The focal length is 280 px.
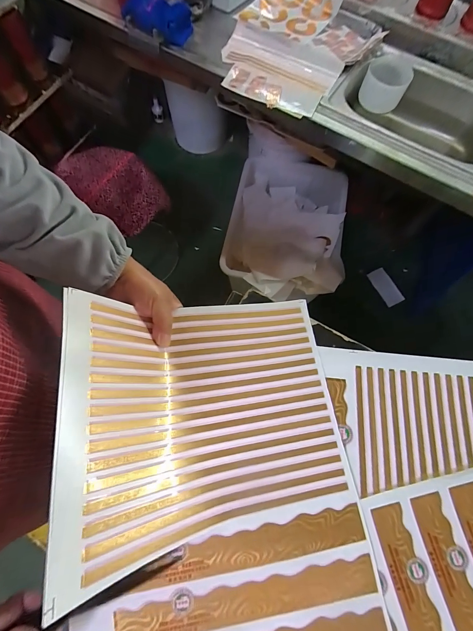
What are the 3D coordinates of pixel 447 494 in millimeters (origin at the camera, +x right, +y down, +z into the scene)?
(250, 211, 331)

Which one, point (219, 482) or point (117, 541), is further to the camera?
point (219, 482)

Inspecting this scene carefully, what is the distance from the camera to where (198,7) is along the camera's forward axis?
77.4 centimetres

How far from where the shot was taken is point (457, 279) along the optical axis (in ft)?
3.86

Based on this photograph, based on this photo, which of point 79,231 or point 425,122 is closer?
point 79,231

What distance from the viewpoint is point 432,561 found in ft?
1.03

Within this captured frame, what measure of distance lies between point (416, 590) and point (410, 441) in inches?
5.99

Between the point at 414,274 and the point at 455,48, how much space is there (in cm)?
78.8

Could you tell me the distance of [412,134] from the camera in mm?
850

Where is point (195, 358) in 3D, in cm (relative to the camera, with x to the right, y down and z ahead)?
(-5.2, 5.5, 35.5)

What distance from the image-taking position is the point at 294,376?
373 millimetres

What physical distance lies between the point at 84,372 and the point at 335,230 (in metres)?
1.02

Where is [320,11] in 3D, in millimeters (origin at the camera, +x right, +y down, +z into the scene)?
(257, -932, 858)

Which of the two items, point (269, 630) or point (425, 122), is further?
point (425, 122)

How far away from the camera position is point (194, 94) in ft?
3.82

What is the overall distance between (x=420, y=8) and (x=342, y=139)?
1.954ft

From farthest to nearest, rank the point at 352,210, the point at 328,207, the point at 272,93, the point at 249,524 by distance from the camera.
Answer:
the point at 352,210
the point at 328,207
the point at 272,93
the point at 249,524

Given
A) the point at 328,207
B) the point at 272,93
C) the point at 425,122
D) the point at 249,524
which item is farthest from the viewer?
the point at 328,207

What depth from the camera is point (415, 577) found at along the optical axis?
31.0 cm

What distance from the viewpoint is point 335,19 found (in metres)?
0.88

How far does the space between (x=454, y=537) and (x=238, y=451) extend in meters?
0.27

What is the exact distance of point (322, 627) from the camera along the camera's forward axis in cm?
29.3

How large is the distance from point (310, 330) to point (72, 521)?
326 mm
